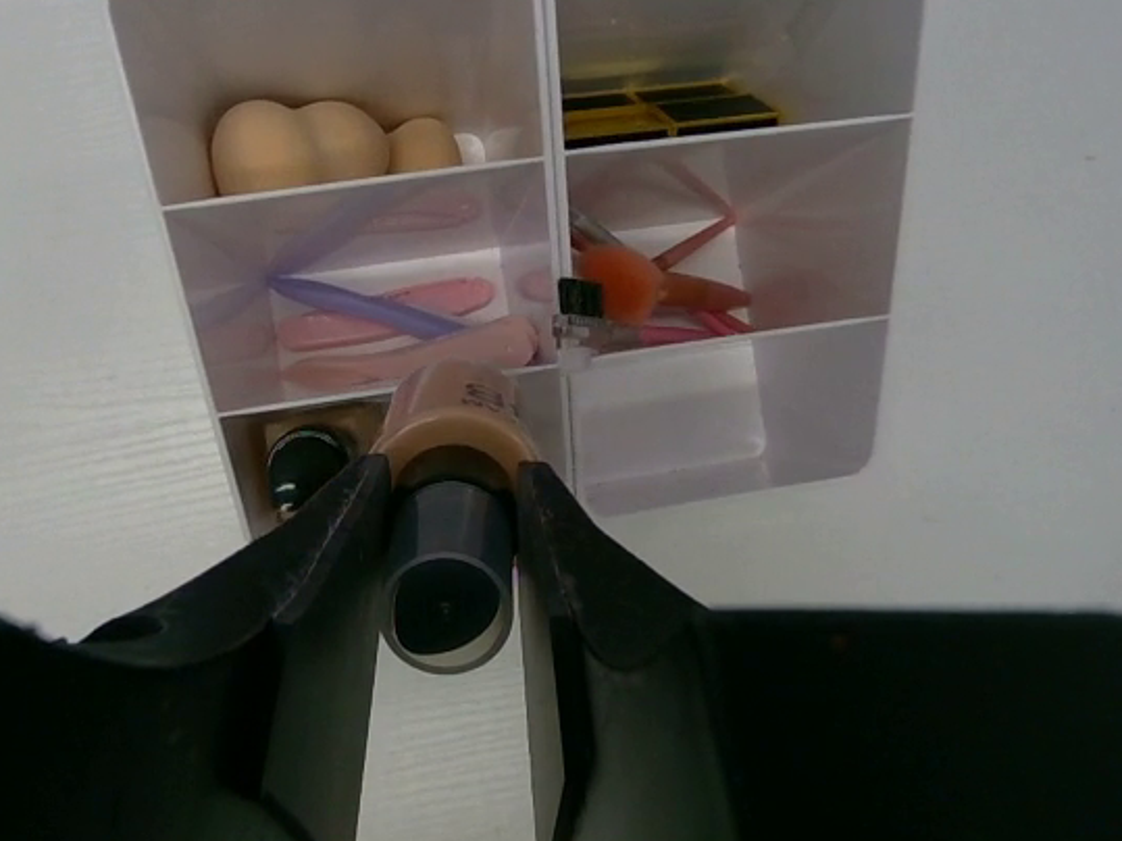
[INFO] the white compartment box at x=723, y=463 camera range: 31 cm
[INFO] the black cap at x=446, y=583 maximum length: 3 cm
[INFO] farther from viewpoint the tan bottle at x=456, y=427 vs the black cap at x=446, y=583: the tan bottle
